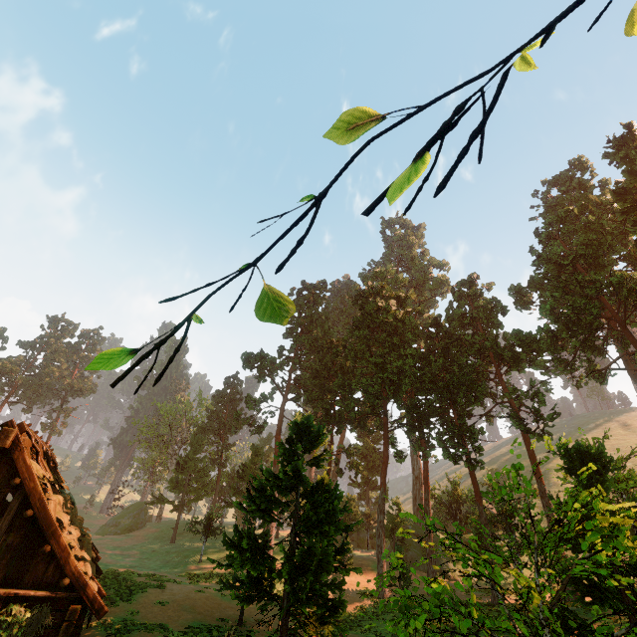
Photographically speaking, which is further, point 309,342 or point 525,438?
point 309,342

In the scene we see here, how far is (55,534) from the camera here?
10.0 meters

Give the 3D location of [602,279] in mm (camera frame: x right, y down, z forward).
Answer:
(23141, -3202, 25938)

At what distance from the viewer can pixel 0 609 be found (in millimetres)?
9047

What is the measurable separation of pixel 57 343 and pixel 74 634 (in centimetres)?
7593

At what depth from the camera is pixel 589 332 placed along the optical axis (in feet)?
87.9

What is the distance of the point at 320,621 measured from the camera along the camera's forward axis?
1034cm

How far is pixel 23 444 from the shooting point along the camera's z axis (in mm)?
10438

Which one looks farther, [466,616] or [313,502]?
[313,502]

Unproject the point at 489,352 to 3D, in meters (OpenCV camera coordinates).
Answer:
(16.67, 3.35, 31.11)

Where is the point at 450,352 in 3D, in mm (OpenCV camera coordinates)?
(13244, 3448, 31984)

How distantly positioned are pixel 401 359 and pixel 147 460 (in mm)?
56487

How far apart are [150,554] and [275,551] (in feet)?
49.1

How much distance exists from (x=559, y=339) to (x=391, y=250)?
3743cm

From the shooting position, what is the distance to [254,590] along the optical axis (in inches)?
444

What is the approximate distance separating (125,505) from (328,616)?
89781mm

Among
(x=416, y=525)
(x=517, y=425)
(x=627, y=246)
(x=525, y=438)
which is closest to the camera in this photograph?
(x=517, y=425)

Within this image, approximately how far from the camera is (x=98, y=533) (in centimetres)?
4847

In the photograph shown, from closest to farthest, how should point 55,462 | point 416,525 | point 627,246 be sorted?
point 55,462 → point 627,246 → point 416,525

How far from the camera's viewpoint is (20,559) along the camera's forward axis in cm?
982

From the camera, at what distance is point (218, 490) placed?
53.1m

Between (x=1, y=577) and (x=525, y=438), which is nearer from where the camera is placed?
(x=1, y=577)

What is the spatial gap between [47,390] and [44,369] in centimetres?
428
